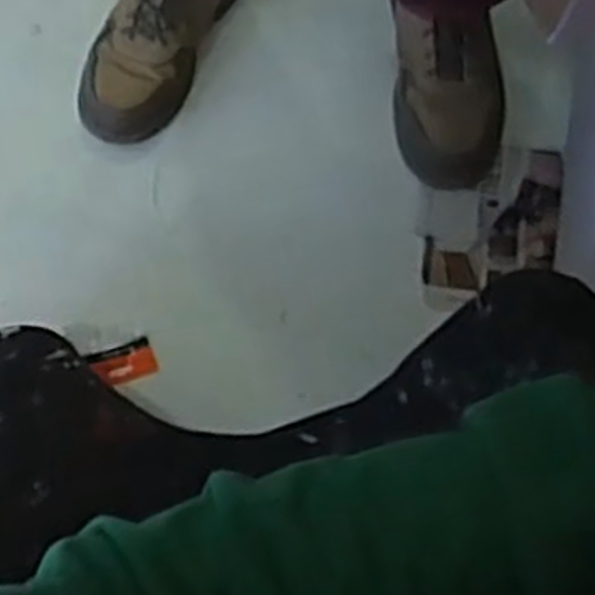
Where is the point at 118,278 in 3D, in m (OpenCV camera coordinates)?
(-0.175, -0.018, 1.040)

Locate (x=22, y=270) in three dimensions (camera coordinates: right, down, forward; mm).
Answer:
(-270, -26, 1035)

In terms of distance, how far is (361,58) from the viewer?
1.164 m

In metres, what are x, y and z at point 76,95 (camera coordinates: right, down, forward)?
(-0.230, -0.210, 1.087)

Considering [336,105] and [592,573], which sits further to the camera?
[336,105]

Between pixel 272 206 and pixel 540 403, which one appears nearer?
pixel 540 403

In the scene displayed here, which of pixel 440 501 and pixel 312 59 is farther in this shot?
pixel 312 59

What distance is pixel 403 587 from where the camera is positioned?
36.3 centimetres

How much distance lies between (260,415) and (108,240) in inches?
8.87

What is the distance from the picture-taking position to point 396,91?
1.130m

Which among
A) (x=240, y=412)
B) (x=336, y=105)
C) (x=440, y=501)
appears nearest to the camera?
(x=440, y=501)

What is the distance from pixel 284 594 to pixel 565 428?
0.345ft

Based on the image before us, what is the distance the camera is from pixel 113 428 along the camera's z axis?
76.4 centimetres

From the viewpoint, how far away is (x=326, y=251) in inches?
42.66

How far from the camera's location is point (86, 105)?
1071 millimetres

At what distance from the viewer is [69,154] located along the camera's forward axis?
1.080 meters

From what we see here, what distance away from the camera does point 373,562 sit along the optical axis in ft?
1.190

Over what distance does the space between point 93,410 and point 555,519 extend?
48.0 centimetres

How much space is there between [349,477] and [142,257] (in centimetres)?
69.5

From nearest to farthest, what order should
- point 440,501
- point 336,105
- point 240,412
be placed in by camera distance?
point 440,501
point 240,412
point 336,105

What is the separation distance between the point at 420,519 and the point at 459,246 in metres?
0.744

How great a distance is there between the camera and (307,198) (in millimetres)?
1105

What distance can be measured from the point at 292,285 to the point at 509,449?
28.09 inches
